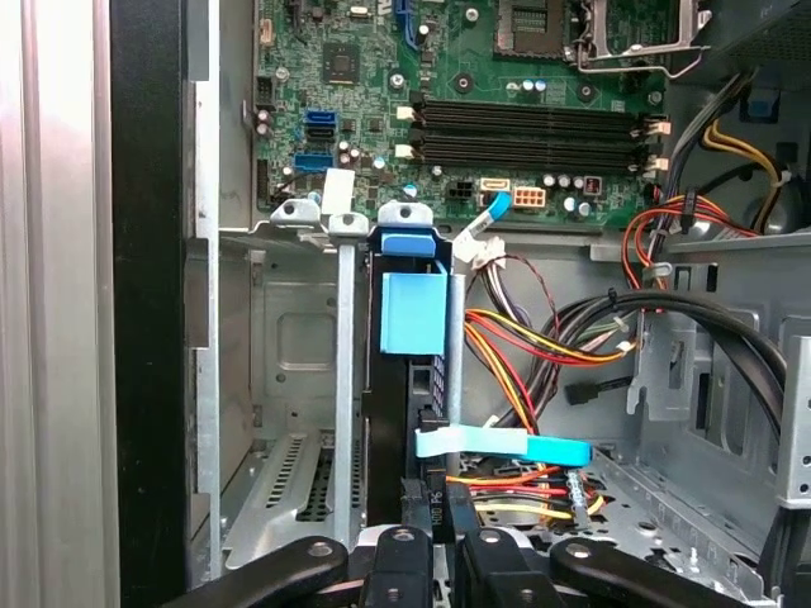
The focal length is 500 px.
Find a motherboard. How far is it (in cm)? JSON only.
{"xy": [451, 101], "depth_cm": 29.1}
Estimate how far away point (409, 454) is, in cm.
16.9
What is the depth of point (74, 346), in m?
0.308
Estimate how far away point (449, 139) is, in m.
0.291
